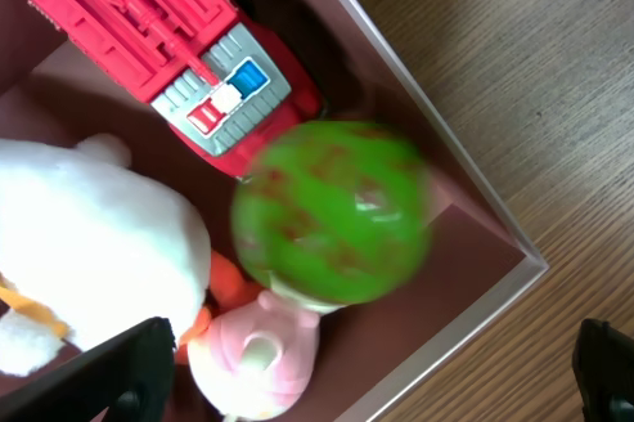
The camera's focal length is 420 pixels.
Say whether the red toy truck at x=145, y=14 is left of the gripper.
yes
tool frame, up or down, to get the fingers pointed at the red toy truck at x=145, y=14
up
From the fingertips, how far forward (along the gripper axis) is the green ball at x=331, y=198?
5 centimeters
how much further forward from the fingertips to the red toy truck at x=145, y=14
7 centimeters
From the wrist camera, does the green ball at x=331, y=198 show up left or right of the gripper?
left
